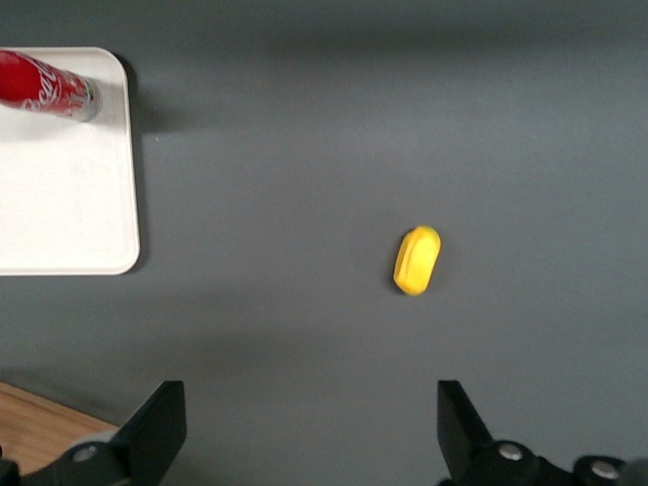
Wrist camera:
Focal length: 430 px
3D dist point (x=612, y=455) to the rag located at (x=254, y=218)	not found
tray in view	yes
